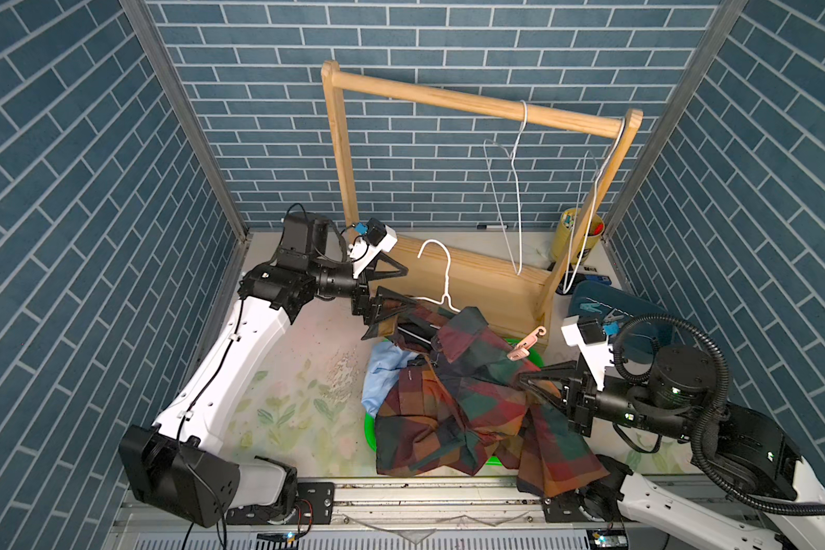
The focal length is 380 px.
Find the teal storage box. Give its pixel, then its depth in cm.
(658, 320), 98.5 cm
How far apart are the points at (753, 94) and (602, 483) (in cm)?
78.2
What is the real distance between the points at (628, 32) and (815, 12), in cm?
29.2
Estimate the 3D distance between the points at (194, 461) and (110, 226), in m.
0.558
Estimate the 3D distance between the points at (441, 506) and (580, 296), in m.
0.622
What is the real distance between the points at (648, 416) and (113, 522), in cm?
94.9
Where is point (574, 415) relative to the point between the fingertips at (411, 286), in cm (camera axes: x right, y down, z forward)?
20.8, 15.5, -16.3
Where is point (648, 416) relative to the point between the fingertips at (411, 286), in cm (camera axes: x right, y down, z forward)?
28.4, 14.5, -19.4
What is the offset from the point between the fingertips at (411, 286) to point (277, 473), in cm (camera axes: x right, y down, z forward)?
-22.0, 30.5, -2.4
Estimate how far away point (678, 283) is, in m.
0.950
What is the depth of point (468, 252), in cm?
114.2
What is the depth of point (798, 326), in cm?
65.6
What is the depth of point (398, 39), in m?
0.836
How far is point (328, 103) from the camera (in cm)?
72.6
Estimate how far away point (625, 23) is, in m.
0.812
